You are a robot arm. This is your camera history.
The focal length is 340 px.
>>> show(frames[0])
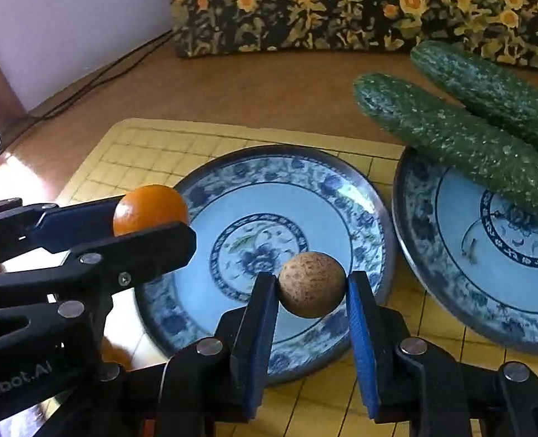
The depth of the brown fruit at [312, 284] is 11.2 centimeters.
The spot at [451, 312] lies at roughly 13.0 centimeters from the camera.
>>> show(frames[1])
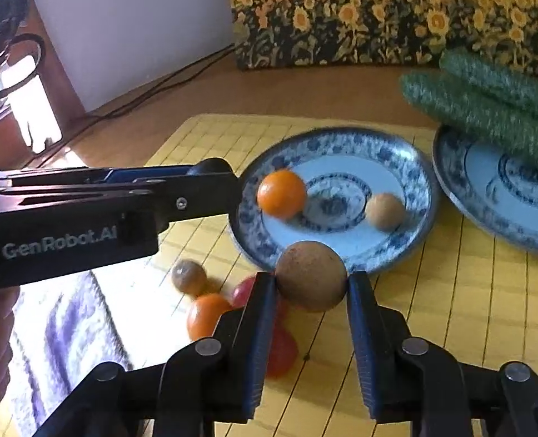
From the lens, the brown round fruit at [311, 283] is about 11.2 centimeters away.
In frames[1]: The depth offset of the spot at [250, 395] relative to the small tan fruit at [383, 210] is -13.3 centimeters.
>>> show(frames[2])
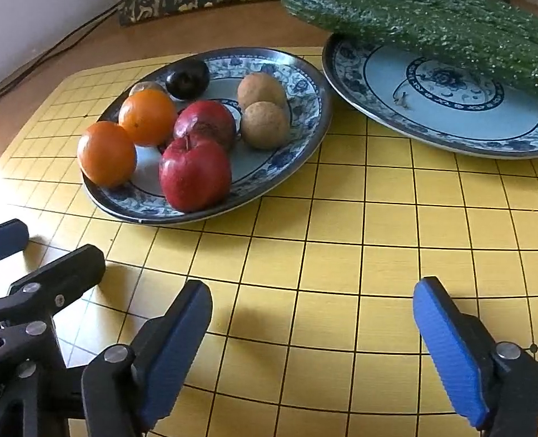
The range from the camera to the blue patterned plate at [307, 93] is 18.8 centimeters.
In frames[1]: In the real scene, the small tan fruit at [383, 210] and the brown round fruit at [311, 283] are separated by 10.9 centimeters, point to point.
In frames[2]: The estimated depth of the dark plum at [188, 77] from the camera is 19.6 centimeters.
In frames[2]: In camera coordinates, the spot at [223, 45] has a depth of 27.3 centimeters.
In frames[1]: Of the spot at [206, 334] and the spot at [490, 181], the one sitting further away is the spot at [490, 181].
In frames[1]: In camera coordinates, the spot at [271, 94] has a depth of 38.8 centimeters.
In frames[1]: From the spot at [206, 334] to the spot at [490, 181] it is 21.7 centimeters.
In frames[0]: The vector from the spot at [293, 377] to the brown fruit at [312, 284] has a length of 5.5 centimeters.
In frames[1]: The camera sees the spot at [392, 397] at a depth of 6.2 centimeters.
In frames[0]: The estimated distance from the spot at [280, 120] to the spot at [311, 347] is 18.3 centimeters.
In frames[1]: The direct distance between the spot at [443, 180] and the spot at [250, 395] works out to 19.4 centimeters.
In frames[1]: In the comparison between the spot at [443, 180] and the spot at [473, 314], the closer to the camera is the spot at [473, 314].
